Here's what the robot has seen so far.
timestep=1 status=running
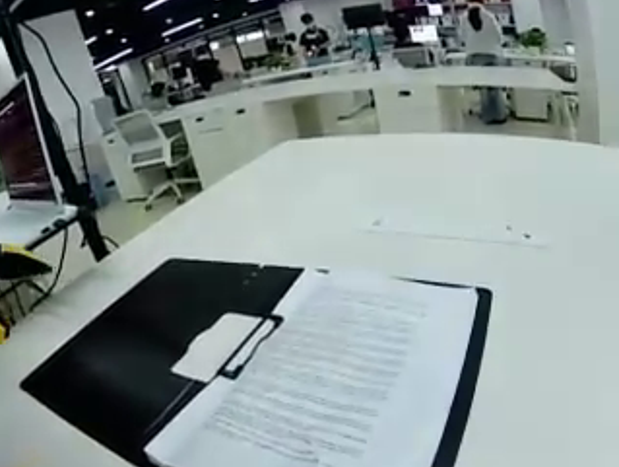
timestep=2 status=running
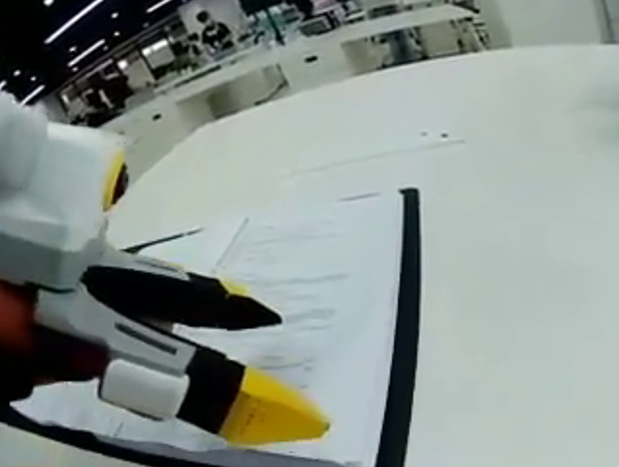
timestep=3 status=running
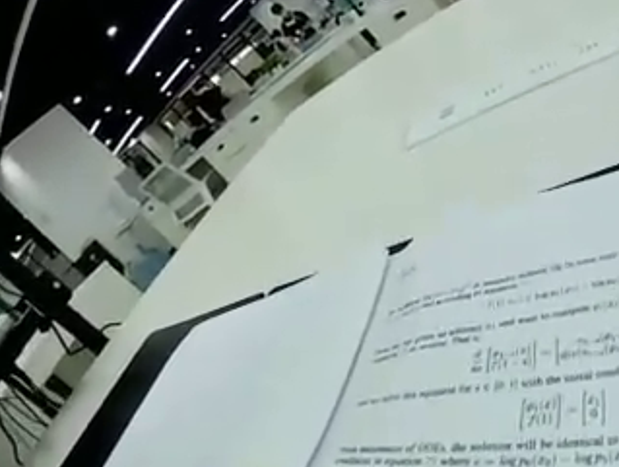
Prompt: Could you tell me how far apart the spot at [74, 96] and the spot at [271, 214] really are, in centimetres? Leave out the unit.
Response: 532.7

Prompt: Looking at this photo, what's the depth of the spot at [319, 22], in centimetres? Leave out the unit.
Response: 515.5

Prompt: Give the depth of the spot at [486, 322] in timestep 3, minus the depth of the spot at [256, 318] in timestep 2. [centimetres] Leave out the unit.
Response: -13.2

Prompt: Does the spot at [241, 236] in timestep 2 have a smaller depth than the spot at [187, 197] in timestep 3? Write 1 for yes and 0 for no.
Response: 1

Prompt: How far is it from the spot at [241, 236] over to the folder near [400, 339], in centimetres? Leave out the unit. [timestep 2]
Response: 24.5

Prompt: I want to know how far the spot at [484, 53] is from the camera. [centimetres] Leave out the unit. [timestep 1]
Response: 384.0

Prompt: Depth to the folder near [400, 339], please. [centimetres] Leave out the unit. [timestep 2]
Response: 26.1

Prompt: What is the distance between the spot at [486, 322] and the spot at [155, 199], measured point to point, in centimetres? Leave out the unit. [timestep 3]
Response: 343.3

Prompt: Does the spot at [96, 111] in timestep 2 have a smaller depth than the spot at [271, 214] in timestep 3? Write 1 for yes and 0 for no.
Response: 0

